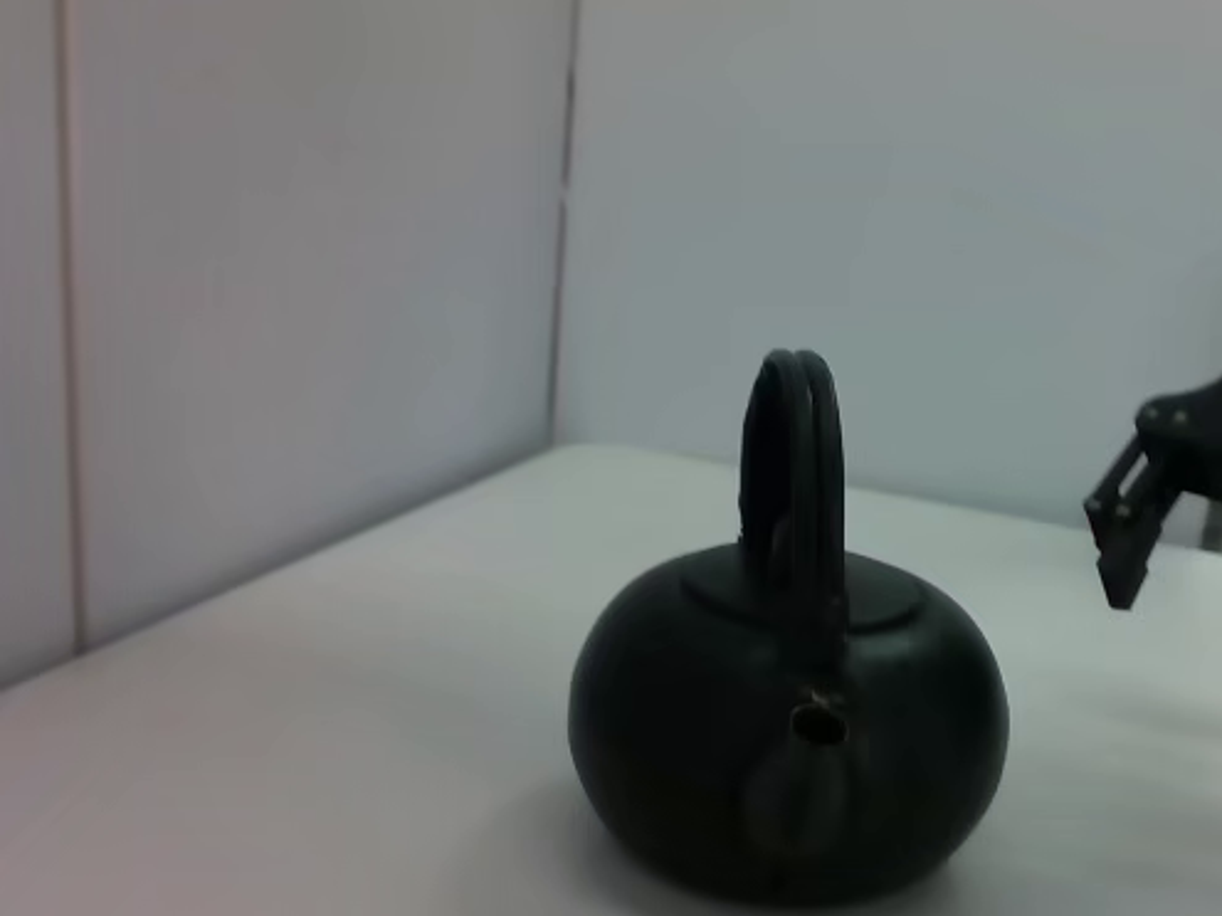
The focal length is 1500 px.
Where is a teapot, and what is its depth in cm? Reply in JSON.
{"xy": [793, 709], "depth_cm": 40.7}
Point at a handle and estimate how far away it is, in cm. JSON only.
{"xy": [793, 453], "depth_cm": 41.2}
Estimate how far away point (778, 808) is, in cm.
40.9
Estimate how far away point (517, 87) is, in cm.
79.8
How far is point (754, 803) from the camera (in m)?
0.409
